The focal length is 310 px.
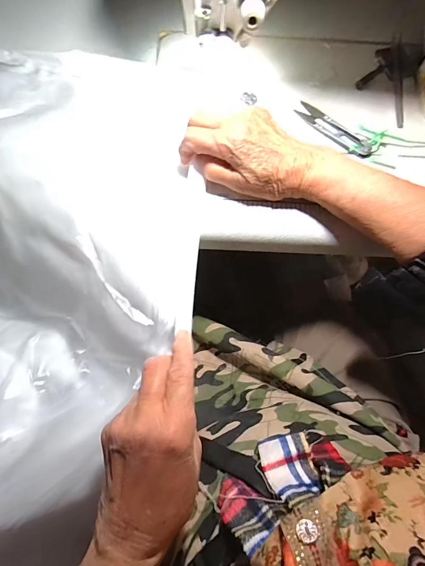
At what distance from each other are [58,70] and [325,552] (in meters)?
0.51

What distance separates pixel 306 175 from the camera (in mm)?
293

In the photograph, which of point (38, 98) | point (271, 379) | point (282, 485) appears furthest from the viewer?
point (271, 379)

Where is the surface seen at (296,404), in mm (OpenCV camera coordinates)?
(100, 145, 373)

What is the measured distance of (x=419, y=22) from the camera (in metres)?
0.36

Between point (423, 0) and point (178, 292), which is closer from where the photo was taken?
point (178, 292)

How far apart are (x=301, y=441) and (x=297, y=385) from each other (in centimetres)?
10.4

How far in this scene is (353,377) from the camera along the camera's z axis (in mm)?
431

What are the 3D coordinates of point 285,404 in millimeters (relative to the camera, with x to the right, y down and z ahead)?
(88, 146, 376)

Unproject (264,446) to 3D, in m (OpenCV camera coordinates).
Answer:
(0.050, 0.158, 0.303)

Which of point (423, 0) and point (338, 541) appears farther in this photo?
point (423, 0)

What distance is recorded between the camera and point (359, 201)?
0.920 ft

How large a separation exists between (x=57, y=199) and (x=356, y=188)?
27.3 centimetres

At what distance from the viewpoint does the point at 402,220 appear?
26.5 centimetres

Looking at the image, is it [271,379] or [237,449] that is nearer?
[237,449]

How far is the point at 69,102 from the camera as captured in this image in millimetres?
347

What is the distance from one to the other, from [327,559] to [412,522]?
60 millimetres

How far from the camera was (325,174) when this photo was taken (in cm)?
28.9

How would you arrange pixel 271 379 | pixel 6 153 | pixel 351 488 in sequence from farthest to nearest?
pixel 271 379, pixel 6 153, pixel 351 488

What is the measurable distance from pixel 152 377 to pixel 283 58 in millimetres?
406

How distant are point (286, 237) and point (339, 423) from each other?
21.1cm

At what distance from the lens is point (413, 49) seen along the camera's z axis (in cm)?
37.8

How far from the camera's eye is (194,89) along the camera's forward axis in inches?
14.83
